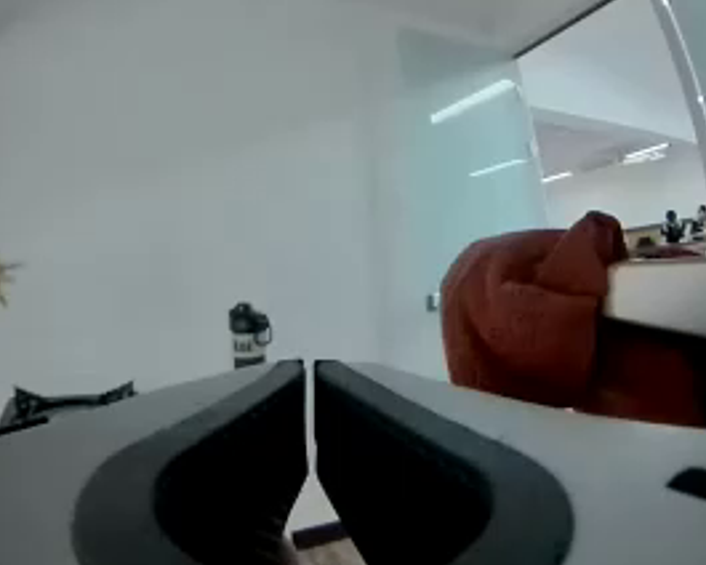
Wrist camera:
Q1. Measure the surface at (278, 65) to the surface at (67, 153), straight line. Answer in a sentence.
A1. A straight line from the surface at (278, 65) to the surface at (67, 153) would be 0.94 metres long.

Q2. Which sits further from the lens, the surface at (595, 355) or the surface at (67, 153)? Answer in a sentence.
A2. Between the surface at (67, 153) and the surface at (595, 355), the more distant from the lens is the surface at (67, 153).

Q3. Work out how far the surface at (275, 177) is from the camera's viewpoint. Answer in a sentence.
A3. The z-distance from the camera to the surface at (275, 177) is 1.54 metres.

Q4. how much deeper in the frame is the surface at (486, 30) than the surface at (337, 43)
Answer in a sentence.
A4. Along the depth axis, the surface at (486, 30) lies beyond the surface at (337, 43) by 0.41 metres.

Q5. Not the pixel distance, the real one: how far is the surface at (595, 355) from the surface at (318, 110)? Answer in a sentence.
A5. The straight-line distance between the surface at (595, 355) and the surface at (318, 110) is 1.66 metres.

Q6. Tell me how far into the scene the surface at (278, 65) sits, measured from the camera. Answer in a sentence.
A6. Looking through the camera, the surface at (278, 65) is about 1.52 metres away.

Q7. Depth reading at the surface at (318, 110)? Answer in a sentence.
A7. The distance from the camera to the surface at (318, 110) is 1.61 metres.

